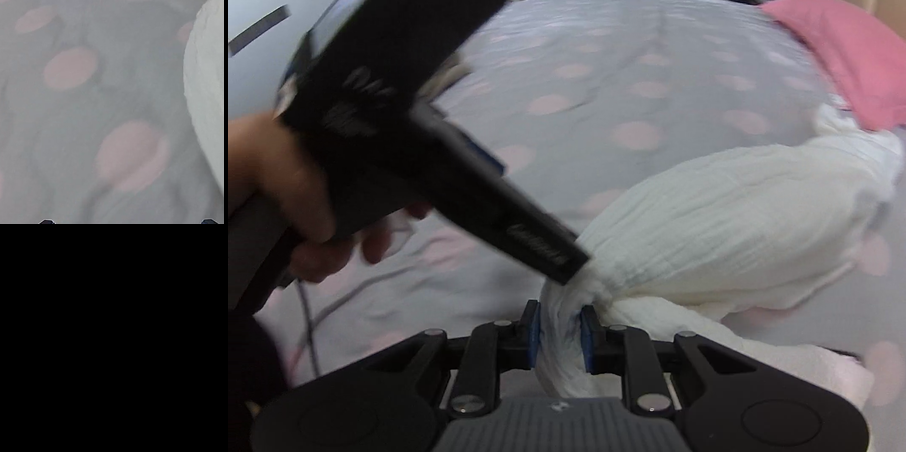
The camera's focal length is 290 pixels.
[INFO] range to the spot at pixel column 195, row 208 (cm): 22
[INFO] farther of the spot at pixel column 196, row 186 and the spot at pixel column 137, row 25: spot at pixel column 137, row 25
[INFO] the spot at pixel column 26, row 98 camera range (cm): 33
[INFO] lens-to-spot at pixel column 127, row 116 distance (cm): 29
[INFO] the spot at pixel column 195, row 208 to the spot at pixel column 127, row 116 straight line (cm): 11
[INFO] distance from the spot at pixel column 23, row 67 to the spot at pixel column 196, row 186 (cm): 26
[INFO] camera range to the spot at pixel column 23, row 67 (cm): 37
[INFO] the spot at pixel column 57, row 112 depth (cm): 31
